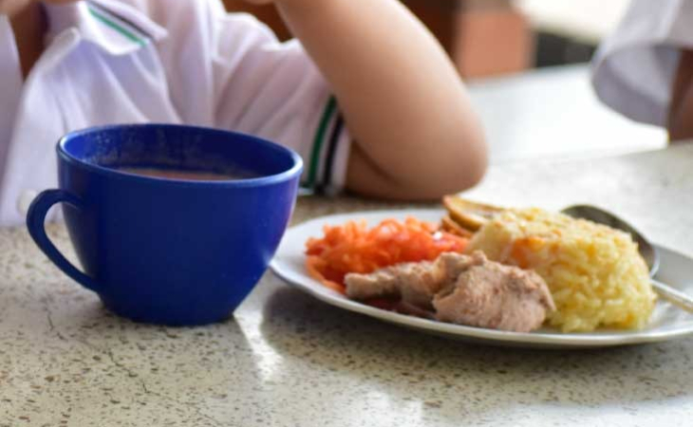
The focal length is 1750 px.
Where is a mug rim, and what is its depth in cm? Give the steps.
Location: (179, 182)
Endpoints: (56, 150), (301, 167)
Span in pixels = sqrt((301 - 56)^2 + (167 - 150)^2) = 246 px
True span: about 11.4 cm
Distance = focal length * true span / span in pixels = 1750 * 11.4 / 246 = 81.1 cm
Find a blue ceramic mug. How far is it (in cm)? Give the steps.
Location: (169, 217)
Endpoints: (27, 219), (289, 217)
Span in pixels = sqrt((289 - 27)^2 + (219 - 217)^2) = 262 px
True span: about 12.2 cm
Distance = focal length * true span / span in pixels = 1750 * 12.2 / 262 = 81.5 cm
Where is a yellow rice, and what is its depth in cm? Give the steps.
Location: (574, 268)
Endpoints: (491, 220), (650, 309)
Span in pixels = sqrt((650 - 491)^2 + (309 - 220)^2) = 182 px
True span: about 8.8 cm
Distance = focal length * true span / span in pixels = 1750 * 8.8 / 182 = 84.6 cm
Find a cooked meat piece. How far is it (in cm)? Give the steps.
Location: (462, 291)
Endpoints: (346, 276), (553, 305)
Span in pixels = sqrt((553 - 346)^2 + (305 - 276)^2) = 209 px
True span: about 9.7 cm
Distance = focal length * true span / span in pixels = 1750 * 9.7 / 209 = 81.2 cm
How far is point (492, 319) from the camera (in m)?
0.810
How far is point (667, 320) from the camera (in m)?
0.860
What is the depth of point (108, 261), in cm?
80.8
